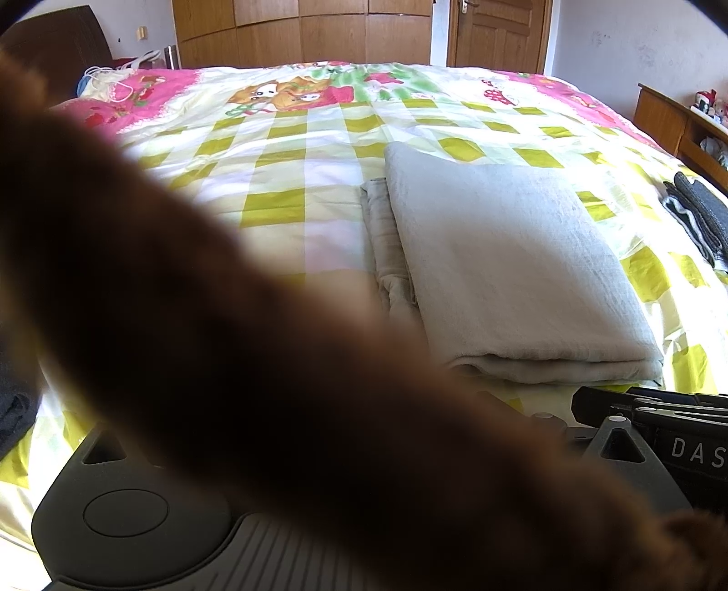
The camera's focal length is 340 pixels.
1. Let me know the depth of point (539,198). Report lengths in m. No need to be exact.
approx. 0.27m
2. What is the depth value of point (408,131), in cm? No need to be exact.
approx. 40cm
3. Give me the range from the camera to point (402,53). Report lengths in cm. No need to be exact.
approx. 176cm
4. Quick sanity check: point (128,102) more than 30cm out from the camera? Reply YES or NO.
YES
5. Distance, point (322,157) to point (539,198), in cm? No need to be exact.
approx. 23cm
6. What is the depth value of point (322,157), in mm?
approx. 344mm
